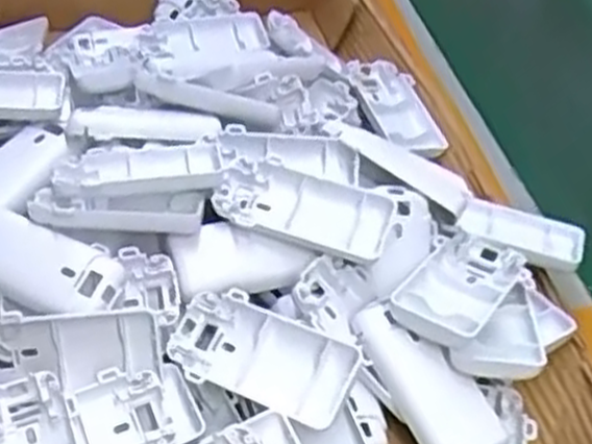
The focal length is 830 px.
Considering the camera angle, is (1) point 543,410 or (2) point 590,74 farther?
(2) point 590,74

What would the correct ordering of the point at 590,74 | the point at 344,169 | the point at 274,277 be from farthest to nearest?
1. the point at 590,74
2. the point at 344,169
3. the point at 274,277

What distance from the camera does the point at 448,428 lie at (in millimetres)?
425

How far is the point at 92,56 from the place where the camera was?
24.19 inches

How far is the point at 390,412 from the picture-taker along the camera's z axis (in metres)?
0.440

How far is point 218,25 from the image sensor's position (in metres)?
0.648

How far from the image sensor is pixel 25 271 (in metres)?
0.427

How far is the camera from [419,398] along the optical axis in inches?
17.06

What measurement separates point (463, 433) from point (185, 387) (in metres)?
0.140

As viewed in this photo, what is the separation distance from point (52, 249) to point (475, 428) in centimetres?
23.5

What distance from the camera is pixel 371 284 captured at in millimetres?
463

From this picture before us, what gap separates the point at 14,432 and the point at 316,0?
1.512ft

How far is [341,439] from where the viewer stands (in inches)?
15.62

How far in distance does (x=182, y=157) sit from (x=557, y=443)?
258 mm

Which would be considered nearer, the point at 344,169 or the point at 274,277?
the point at 274,277

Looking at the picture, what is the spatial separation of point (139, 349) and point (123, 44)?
0.293 m

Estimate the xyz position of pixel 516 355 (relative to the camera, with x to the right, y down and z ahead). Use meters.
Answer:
(0.108, 0.067, 0.432)

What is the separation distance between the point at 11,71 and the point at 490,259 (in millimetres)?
317

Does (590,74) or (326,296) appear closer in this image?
(326,296)

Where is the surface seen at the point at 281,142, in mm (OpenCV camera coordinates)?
(-9, -47, 502)

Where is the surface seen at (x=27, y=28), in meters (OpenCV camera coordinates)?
(-0.213, -0.154, 0.649)

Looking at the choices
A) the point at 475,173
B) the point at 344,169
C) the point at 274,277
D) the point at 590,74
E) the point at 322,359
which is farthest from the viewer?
the point at 590,74

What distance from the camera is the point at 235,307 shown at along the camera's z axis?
431 mm
